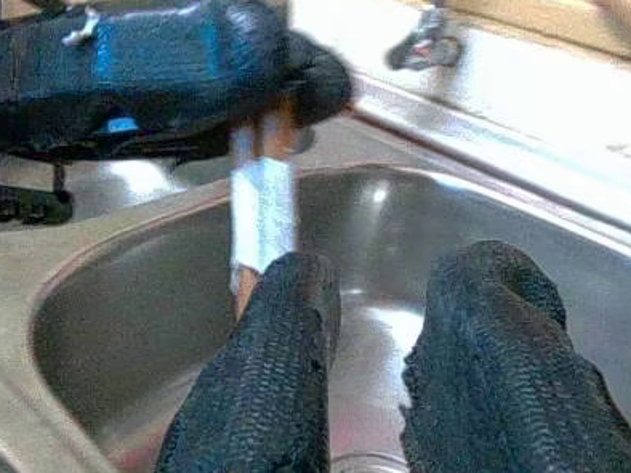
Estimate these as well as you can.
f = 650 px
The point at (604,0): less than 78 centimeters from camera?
Yep
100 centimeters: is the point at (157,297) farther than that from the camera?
Nope
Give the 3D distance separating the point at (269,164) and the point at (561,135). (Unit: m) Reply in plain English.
Between the point at (269,164) and the point at (561,135), the distance is 0.494 meters.
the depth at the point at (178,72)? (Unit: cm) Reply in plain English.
Looking through the camera, the point at (178,72) is about 11.6 centimeters away.
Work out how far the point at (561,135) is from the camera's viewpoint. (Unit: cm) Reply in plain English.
The point at (561,135) sits 56.1 centimeters from the camera.
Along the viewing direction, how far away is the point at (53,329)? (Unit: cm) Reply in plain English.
Measured from the camera, the point at (53,329) is 34.1 centimeters away.
